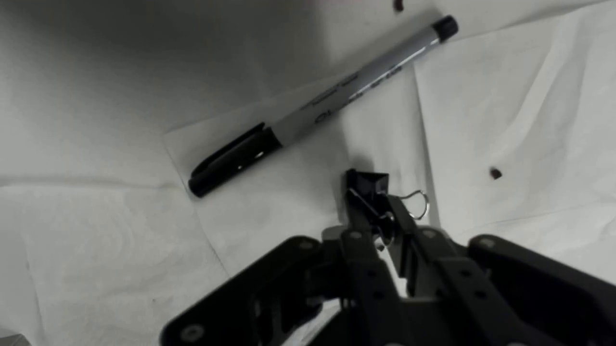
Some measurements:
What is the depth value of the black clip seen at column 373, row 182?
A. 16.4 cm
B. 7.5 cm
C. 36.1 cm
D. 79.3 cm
A.
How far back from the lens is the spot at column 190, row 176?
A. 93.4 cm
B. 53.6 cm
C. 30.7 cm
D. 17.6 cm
D.
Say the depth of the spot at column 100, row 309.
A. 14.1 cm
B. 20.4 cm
B.
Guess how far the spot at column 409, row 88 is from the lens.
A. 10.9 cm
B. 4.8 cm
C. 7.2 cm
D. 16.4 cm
D.
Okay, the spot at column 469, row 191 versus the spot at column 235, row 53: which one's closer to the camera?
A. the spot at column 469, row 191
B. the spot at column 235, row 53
B.
